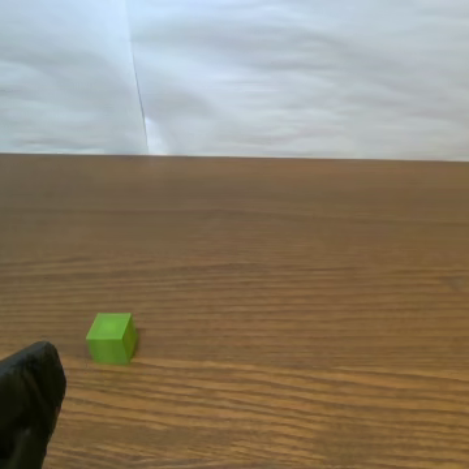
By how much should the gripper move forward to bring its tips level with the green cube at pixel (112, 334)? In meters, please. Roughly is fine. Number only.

0.16

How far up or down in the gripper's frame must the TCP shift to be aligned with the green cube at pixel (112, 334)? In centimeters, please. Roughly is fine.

13 down

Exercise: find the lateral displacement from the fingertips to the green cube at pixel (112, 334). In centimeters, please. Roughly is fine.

12 left

